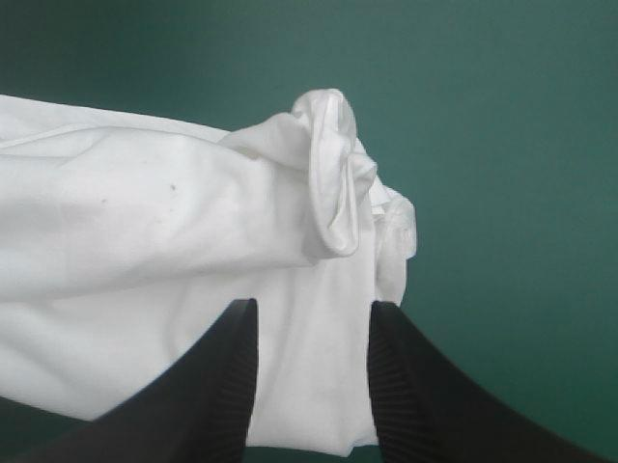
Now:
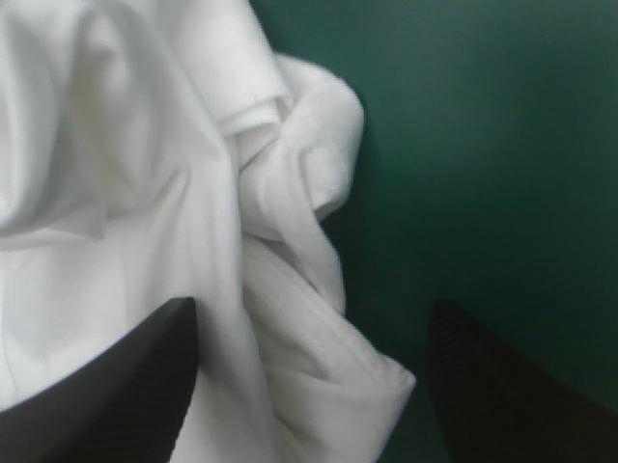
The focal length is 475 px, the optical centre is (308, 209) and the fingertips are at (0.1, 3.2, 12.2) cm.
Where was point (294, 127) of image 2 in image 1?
[395, 218]
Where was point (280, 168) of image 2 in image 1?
[390, 237]
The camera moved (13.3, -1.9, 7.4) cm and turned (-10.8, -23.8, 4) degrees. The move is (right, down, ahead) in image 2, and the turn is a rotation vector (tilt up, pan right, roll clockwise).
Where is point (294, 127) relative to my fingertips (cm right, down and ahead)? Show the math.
In image 1: (395, 218)
Lens distortion: small
With the camera's turn undone = (395, 218) rotated by (10.8, 23.8, -4) degrees = (632, 104)
Disparity in x = 632 − 294 = 338 px
Pixels from centre = 632 − 308 = 324 px
Depth = (focal length × move right − pixels from centre × move ahead) ÷ disparity = (475 × 13.3 − 324 × 7.4) ÷ 338 = (6317.5 − 2397.6) ÷ 338 = 3919.9 ÷ 338 = 11.6 cm
Right of the camera = (x − centre x) × depth ÷ focal length = (294 − 308) × 11.6 ÷ 475 = -0.3 cm
Down from the camera = (y − centre y) × depth ÷ focal length = (127 − 209) × 11.6 ÷ 475 = -2.0 cm
Offset = (right, down, depth) − fingertips = (-0.3, -2.0, 11.6) − (0.1, 3.2, 12.2) = (-0.4, -5.2, -0.6) cm
Between the fingers? no
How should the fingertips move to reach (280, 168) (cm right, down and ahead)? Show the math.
In image 1: (390, 237)
Lens distortion: small
With the camera's turn undone = (390, 237) rotated by (10.8, 23.8, -4) degrees = (625, 128)
Disparity in x = 625 − 280 = 345 px
Pixels from centre = 625 − 308 = 317 px
Depth = (focal length × move right − pixels from centre × move ahead) ÷ disparity = (475 × 13.3 − 317 × 7.4) ÷ 345 = (6317.5 − 2345.8) ÷ 345 = 3971.7 ÷ 345 = 11.5 cm
Right of the camera = (x − centre x) × depth ÷ focal length = (280 − 308) × 11.5 ÷ 475 = -0.7 cm
Down from the camera = (y − centre y) × depth ÷ focal length = (168 − 209) × 11.5 ÷ 475 = -1.0 cm
Offset = (right, down, depth) − fingertips = (-0.7, -1.0, 11.5) − (0.1, 3.2, 12.2) = (-0.8, -4.2, -0.7) cm
Between the fingers? no
